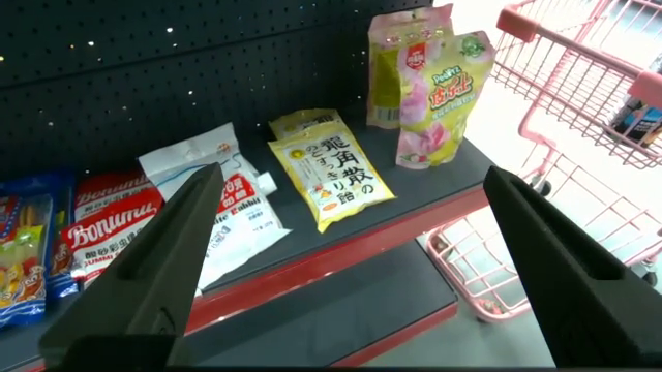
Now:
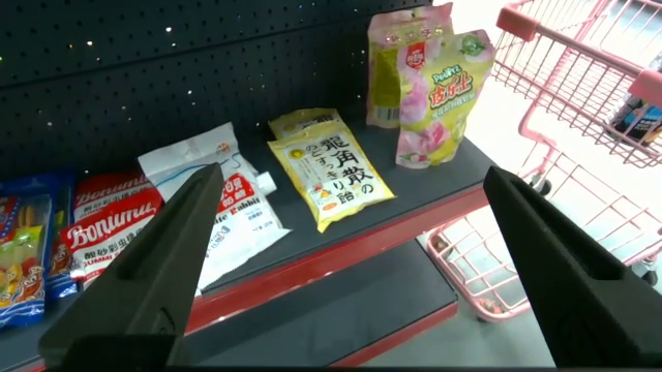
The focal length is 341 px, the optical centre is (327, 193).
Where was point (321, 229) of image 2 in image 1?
[321, 230]
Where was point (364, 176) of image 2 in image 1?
[364, 176]
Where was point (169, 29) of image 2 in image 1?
[170, 30]
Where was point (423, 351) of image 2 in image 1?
[423, 352]
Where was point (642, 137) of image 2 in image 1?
[642, 139]
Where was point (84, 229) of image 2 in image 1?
[85, 229]
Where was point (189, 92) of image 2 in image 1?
[190, 92]
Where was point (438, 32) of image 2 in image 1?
[438, 33]
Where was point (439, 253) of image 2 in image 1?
[438, 254]
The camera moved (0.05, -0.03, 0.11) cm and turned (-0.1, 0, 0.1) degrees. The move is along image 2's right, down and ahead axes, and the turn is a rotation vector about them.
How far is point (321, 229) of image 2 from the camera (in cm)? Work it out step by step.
Match in image 1: (321, 230)
Lens distortion: small
Corrected for the turn = (321, 230) rotated by (0.1, 0, -0.1) degrees = (321, 229)
Shift in x = 321 - 321 = 0 px, too small to triangulate
Depth by eye: about 48.4 cm
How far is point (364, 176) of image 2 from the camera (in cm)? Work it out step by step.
Match in image 1: (364, 176)
Lens distortion: small
Corrected for the turn = (364, 176) rotated by (0.1, 0, -0.1) degrees = (364, 175)
Shift in y = 175 - 176 = -1 px, too small to triangulate
Depth by eye: about 53.4 cm
